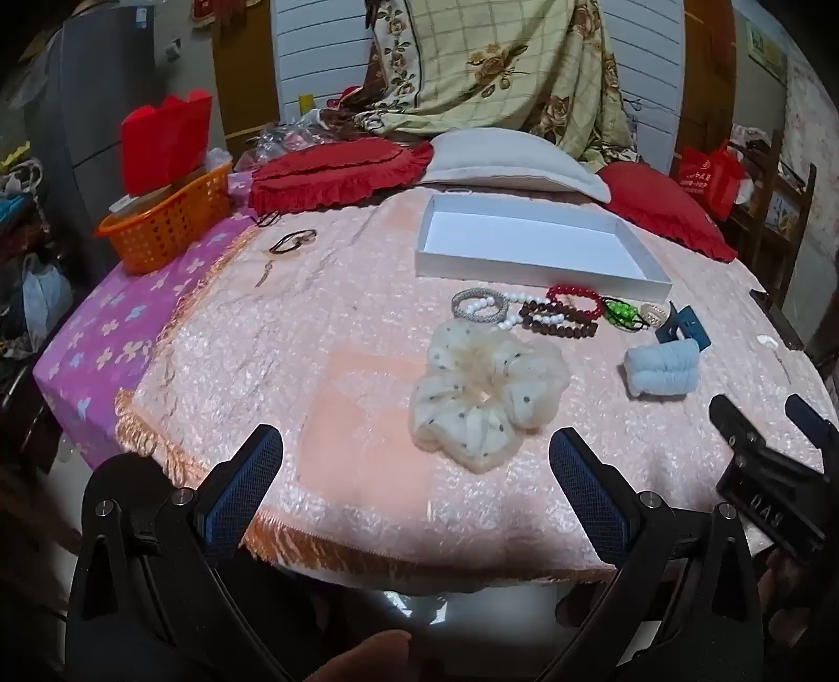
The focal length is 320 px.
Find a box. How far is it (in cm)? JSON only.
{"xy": [502, 240], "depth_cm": 42.9}
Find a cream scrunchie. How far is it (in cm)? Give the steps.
Location: (487, 384)
Opposite edges: (424, 375), (550, 421)
Apparent span = √((550 − 424)² + (421 − 375)²) = 134 px
True span ≈ 9.5 cm
Depth = focal length × true span ÷ apparent span = 320 × 9.5 ÷ 134 = 22.7 cm
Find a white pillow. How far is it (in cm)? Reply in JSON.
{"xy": [482, 157], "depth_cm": 54.8}
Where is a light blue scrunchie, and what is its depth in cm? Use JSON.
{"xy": [662, 368], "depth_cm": 21.7}
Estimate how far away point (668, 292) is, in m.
0.32
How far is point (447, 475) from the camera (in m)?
0.20
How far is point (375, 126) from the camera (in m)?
0.88
